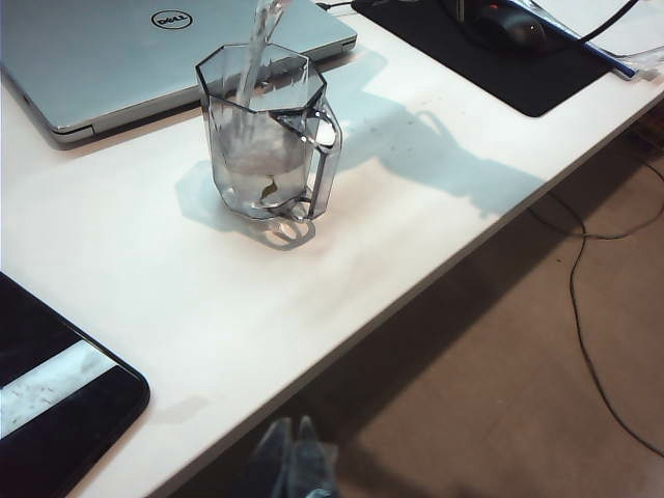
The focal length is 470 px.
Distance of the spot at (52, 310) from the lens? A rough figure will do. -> 11 inches.
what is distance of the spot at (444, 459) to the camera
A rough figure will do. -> 39 inches.
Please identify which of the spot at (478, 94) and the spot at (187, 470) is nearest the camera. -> The spot at (187, 470).
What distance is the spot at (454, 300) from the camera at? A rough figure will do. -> 50 inches.
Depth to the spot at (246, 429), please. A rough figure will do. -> 11 inches.
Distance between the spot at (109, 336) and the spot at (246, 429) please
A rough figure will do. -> 4 inches.
